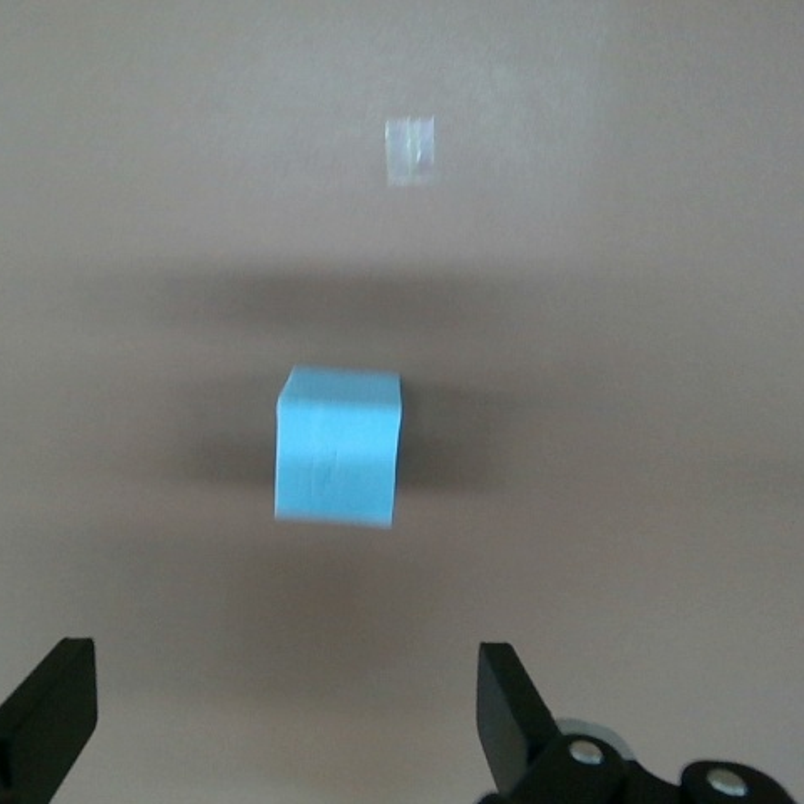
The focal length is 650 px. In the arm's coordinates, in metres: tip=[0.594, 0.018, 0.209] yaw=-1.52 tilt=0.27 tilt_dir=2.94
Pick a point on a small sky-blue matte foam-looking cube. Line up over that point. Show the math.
Small sky-blue matte foam-looking cube: at (337, 414)
Going straight down, the gripper lands at: (330, 427)
Gap right in the picture ≈ 0.003 m
Gap up in the picture ≈ 0.007 m
Picture right, in the arm's axes = (cos(yaw), sin(yaw)) = (cos(-1.52), sin(-1.52)) = (0.051, -0.999)
Picture up, in the arm's axes = (-sin(yaw), cos(yaw)) = (0.999, 0.051)
Move = gap right * picture right + gap up * picture up = 0.003 * (0.051, -0.999) + 0.007 * (0.999, 0.051) = (0.007, -0.003) m
Target = tip + move = (0.594, 0.018) + (0.007, -0.003) = (0.601, 0.015) m
Length of the move = sqrt(0.007^2 + (-0.003)^2) = 0.008 m
Lined up before moving (within 0.02 m)? 0.008 < 0.02, so yes
